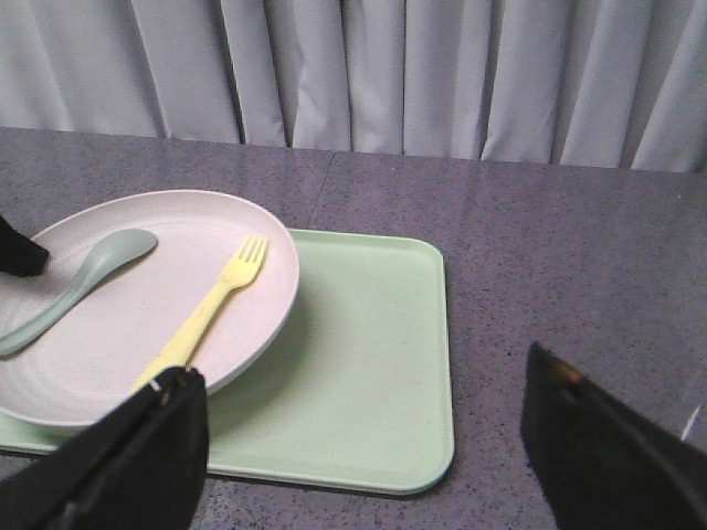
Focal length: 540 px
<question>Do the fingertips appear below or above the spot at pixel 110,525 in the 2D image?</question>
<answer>above</answer>
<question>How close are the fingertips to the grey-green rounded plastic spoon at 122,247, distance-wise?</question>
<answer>roughly 0.41 m</answer>
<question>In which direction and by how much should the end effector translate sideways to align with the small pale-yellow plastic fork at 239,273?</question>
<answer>left 0.10 m</answer>
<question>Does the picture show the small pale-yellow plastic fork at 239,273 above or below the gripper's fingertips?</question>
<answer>above</answer>
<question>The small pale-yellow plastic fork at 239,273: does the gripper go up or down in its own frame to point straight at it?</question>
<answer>down</answer>
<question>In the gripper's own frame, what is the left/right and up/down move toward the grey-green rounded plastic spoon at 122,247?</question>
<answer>left 0.20 m and down 0.09 m</answer>
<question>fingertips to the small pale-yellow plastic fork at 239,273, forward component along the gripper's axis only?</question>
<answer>roughly 0.32 m</answer>
